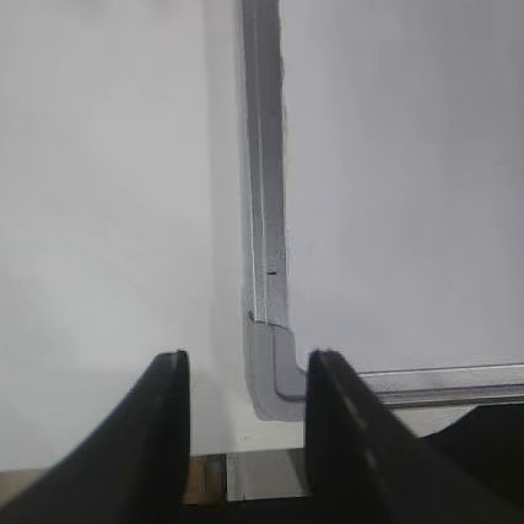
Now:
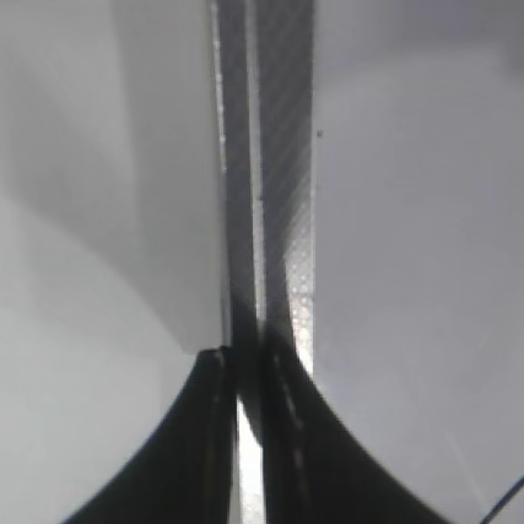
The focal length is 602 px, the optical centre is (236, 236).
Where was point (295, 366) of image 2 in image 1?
on the gripper
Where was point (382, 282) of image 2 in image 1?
out of view
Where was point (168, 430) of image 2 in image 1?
on the gripper
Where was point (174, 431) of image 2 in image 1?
on the gripper
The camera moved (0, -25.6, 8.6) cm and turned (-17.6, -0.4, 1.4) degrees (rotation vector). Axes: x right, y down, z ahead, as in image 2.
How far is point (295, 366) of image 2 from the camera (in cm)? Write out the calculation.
In image 1: it moves with the camera, so can't triangulate
Estimated depth ~ 10.7 cm
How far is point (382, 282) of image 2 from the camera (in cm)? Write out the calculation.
In image 1: out of view, so can't triangulate
Estimated depth ~ 11.7 cm
